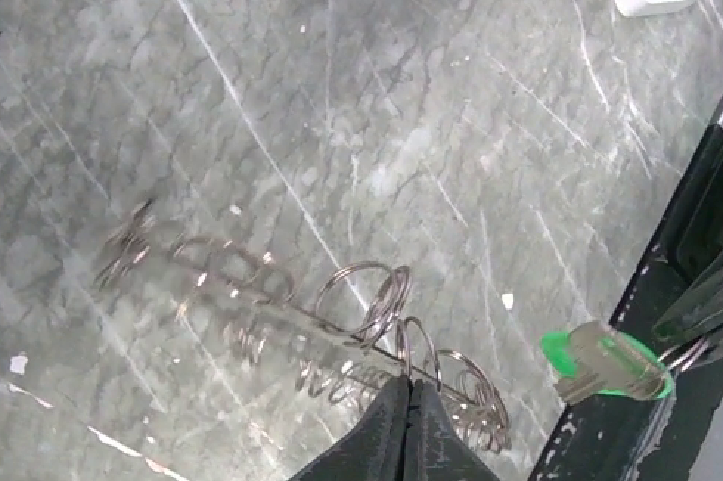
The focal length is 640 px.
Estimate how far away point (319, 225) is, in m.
0.32
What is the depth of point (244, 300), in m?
0.30
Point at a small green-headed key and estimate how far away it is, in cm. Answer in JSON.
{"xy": [608, 363], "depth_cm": 15.2}
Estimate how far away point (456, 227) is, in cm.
35.9
